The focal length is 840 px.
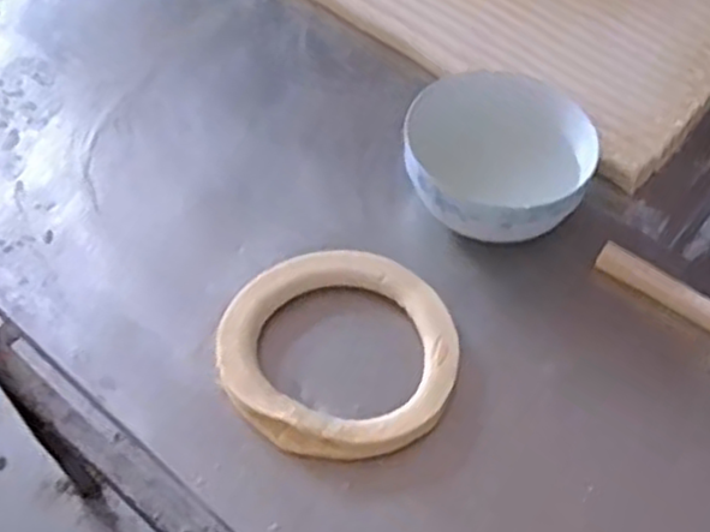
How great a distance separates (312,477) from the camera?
53.9cm

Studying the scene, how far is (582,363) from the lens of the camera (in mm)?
594

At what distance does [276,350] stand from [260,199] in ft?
0.512

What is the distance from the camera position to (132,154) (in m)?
0.736

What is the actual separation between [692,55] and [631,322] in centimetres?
32.7

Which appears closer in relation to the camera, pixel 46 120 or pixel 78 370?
pixel 78 370

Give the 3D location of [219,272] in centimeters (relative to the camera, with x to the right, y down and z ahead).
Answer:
(-9.9, 0.5, 65.5)

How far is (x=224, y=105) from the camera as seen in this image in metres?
0.777

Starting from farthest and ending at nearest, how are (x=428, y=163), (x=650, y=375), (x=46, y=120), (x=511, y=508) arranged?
(x=46, y=120)
(x=428, y=163)
(x=650, y=375)
(x=511, y=508)

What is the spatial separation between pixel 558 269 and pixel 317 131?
0.807ft

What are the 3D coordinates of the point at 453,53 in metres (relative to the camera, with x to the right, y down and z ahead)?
(0.096, -0.202, 0.802)

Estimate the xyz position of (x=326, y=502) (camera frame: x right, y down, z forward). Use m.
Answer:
(-0.016, 0.148, 0.529)

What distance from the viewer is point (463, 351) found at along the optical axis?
23.41 inches

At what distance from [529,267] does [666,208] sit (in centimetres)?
14.0

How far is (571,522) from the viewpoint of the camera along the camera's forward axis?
511 millimetres

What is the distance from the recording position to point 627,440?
548mm

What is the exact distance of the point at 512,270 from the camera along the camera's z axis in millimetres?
647

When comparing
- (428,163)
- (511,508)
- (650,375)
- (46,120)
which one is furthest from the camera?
(46,120)

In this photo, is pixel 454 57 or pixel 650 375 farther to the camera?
pixel 454 57

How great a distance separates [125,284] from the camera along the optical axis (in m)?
0.643

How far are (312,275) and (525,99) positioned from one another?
215mm

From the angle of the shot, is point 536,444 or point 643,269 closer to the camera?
point 536,444

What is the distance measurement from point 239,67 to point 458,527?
0.486 metres
